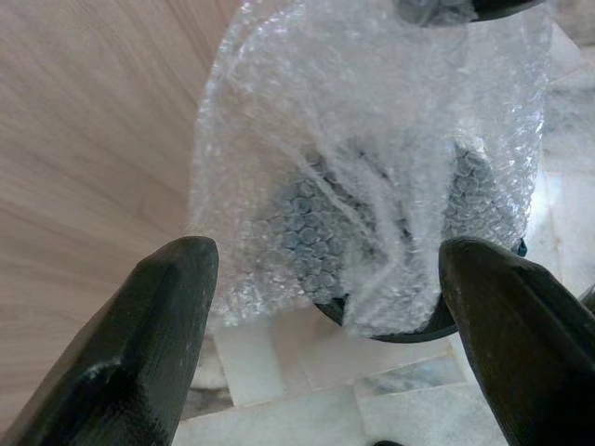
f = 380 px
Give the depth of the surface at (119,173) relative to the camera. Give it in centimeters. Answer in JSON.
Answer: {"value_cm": 34.1}
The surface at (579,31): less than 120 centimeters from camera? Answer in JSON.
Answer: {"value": true}
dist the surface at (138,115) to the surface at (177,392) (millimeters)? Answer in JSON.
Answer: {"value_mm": 302}
